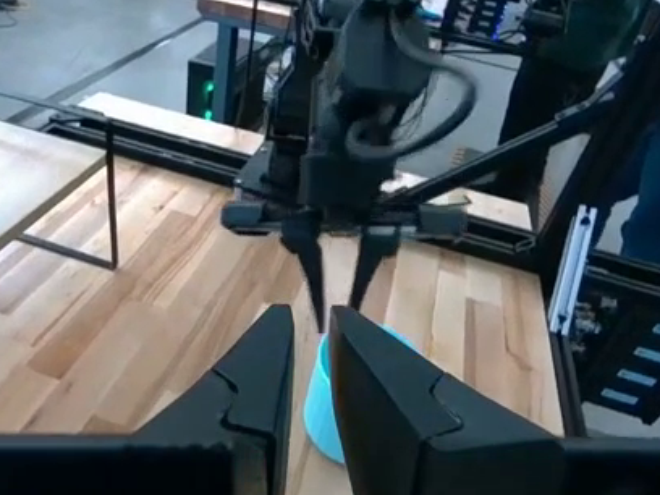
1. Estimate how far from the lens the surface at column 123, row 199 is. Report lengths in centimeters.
About 68.8 cm from the camera.
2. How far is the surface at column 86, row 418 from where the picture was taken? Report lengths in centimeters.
Close to 43.0 cm.
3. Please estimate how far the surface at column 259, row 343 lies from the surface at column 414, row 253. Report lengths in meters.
0.655 m or so.
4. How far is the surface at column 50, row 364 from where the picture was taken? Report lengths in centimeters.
46.2 cm, roughly.
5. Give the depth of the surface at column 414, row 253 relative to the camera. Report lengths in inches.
The surface at column 414, row 253 sits about 28.6 in away.
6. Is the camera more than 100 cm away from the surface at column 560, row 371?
Nope.
